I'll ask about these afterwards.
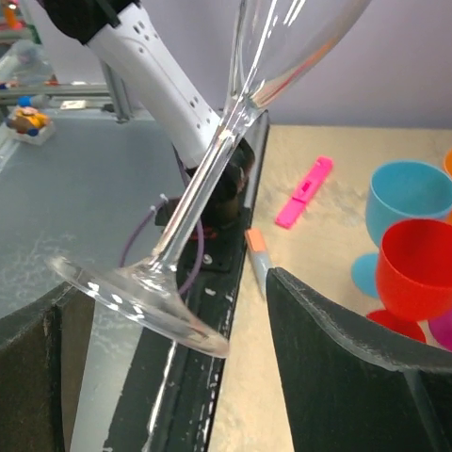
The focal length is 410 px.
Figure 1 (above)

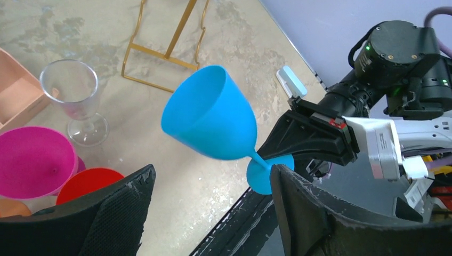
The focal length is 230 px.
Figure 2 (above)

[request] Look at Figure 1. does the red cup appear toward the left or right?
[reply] right
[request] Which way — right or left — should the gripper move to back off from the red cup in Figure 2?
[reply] right
